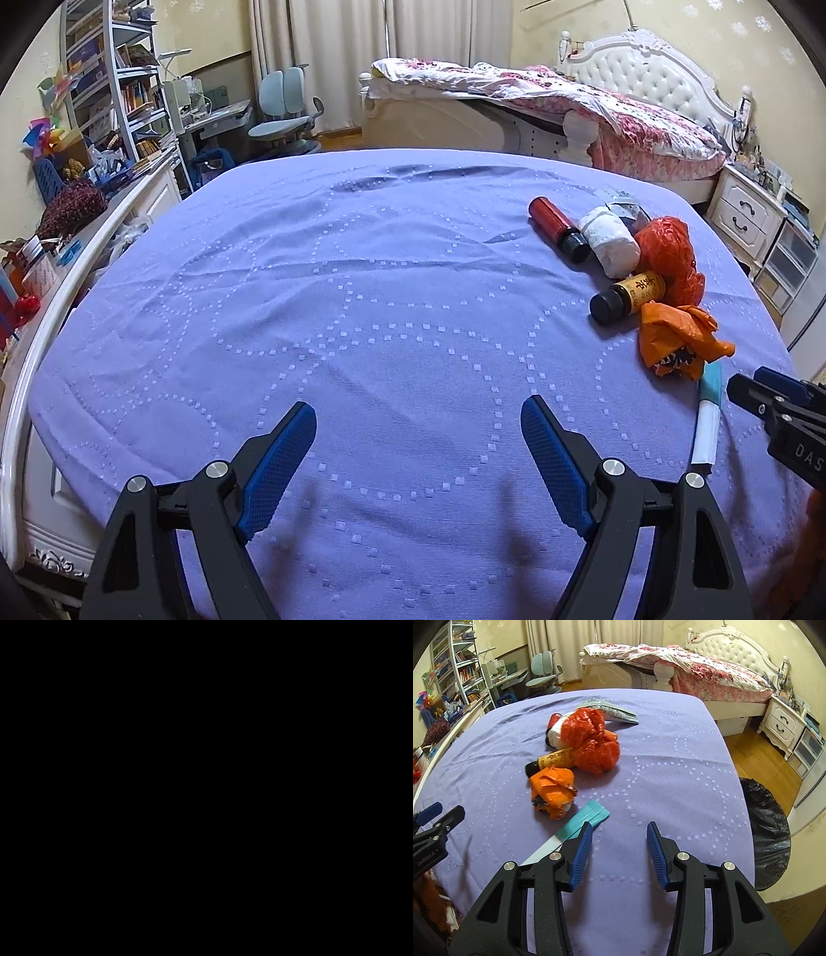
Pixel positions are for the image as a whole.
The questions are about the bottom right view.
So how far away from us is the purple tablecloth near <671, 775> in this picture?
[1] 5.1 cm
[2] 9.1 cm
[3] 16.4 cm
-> 3
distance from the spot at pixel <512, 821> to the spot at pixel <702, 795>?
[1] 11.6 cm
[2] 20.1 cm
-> 2
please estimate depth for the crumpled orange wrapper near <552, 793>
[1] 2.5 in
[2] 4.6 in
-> 2
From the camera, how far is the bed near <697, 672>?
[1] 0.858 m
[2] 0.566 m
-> 2
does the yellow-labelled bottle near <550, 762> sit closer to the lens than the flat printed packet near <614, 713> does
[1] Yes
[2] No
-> 1
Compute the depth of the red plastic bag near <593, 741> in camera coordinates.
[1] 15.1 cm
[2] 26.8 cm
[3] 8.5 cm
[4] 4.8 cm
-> 1
